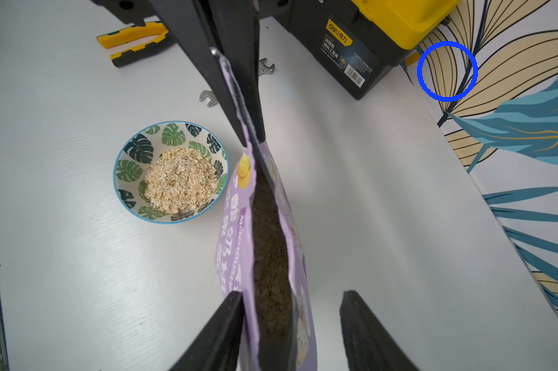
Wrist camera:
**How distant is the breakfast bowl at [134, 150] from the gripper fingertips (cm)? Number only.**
26.0

